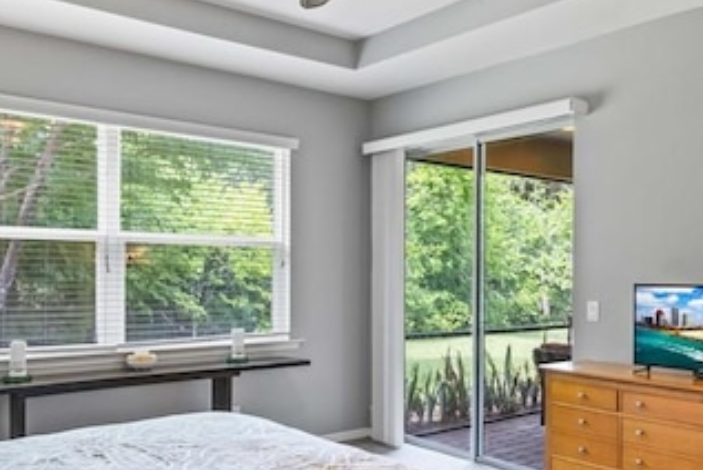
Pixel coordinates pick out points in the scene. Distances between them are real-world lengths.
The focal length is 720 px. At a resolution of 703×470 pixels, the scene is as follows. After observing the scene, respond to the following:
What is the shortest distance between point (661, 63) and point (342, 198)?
2.43 m

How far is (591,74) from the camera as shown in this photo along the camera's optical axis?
416 cm

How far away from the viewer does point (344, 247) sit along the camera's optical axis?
5.41 metres

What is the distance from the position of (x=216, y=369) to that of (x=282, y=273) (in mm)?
978

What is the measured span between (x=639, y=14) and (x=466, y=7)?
0.92 meters

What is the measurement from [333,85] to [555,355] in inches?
95.3

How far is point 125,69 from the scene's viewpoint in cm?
447

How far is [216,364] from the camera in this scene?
4567 millimetres

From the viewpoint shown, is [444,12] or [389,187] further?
[389,187]

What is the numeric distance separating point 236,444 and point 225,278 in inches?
94.5

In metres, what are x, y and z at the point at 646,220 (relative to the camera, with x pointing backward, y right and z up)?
(-3.86, 1.62, 0.07)

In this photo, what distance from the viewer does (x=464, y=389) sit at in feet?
16.3

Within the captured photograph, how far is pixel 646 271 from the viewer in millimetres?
3835

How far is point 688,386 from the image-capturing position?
309 centimetres

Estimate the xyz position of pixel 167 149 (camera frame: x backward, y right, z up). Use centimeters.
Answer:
(-465, -116, 53)

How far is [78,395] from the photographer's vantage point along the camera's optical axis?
163 inches

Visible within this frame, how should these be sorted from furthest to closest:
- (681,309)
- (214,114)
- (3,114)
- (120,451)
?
(214,114), (3,114), (681,309), (120,451)

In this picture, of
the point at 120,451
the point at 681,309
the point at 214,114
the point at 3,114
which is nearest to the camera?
the point at 120,451

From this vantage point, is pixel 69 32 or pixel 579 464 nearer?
pixel 579 464

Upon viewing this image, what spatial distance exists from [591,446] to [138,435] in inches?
85.1

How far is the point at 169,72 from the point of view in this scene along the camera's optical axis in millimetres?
4645

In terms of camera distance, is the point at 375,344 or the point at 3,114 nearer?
the point at 3,114

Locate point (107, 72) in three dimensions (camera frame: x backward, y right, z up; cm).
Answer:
(-440, -144, 95)
